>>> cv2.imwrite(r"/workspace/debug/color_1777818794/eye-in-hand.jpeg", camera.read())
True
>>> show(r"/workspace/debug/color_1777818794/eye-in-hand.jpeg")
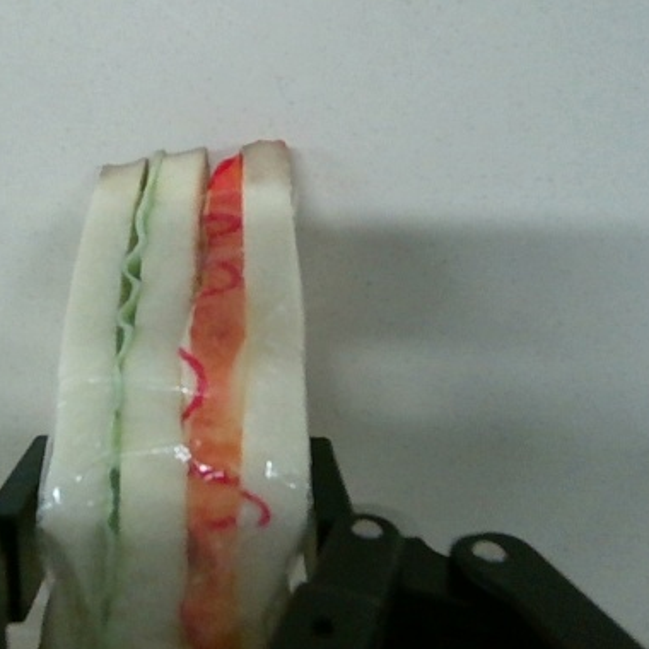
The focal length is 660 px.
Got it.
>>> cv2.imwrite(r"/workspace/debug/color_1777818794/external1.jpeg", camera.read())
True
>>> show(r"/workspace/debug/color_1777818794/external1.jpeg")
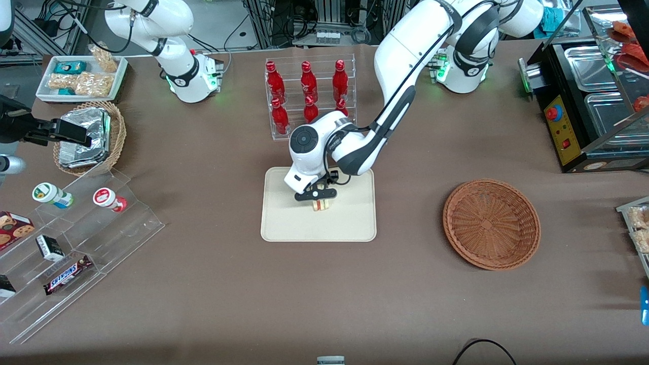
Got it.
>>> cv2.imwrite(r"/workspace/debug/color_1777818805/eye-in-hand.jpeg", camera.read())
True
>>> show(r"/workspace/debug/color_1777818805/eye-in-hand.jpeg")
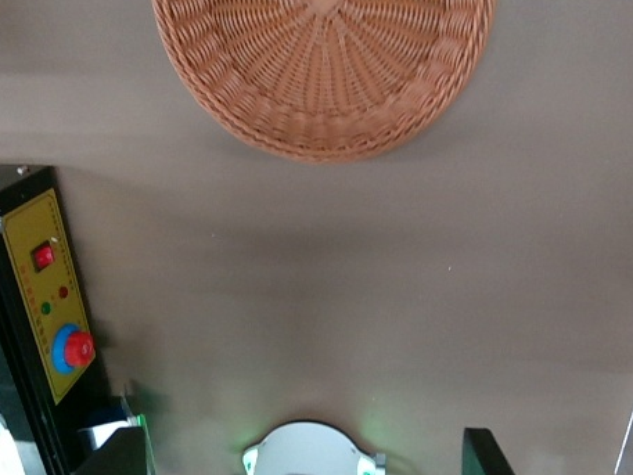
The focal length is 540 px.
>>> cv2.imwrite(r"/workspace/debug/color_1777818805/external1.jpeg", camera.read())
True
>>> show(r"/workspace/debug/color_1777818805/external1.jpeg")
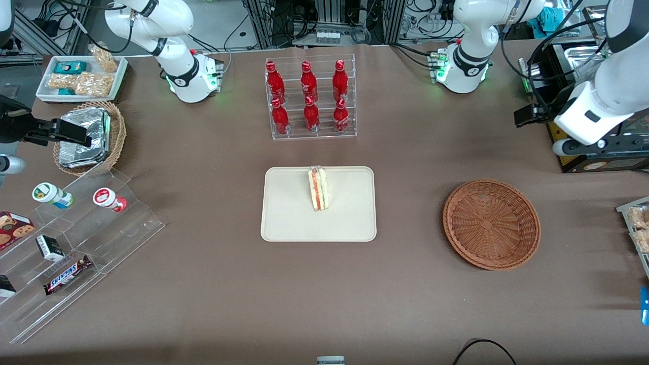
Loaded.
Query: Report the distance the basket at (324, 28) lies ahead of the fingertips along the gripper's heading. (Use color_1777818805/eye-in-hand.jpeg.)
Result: 38.4 centimetres.
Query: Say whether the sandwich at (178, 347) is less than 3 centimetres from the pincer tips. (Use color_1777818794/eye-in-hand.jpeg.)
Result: No.
